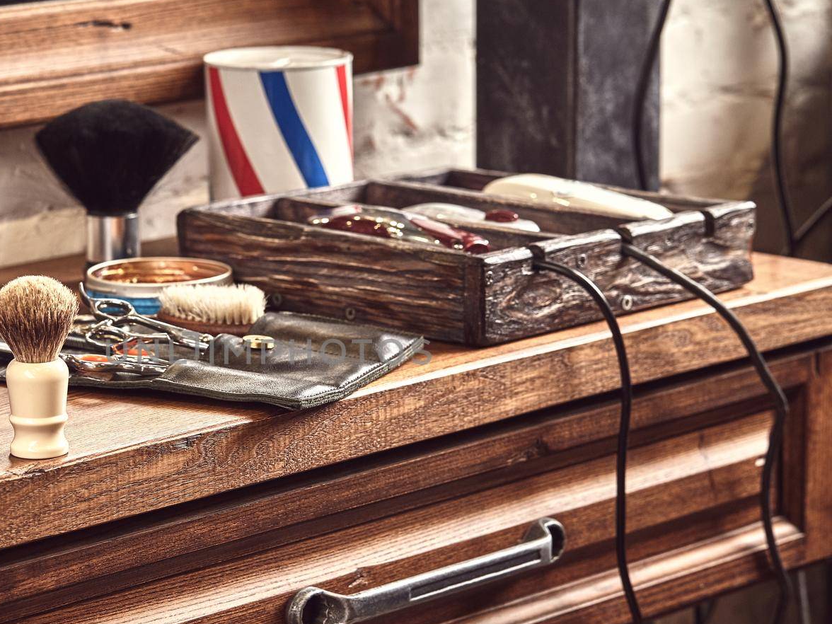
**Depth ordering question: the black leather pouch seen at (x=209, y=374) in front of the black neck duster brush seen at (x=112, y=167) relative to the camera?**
Yes.

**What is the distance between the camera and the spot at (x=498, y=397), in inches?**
55.4in.

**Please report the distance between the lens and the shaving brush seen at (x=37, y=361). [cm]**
121.3cm.

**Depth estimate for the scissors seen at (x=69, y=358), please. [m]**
1.354m.

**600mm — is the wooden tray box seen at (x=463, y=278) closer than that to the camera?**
No.

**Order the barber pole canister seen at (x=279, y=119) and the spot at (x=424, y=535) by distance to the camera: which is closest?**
The spot at (x=424, y=535).

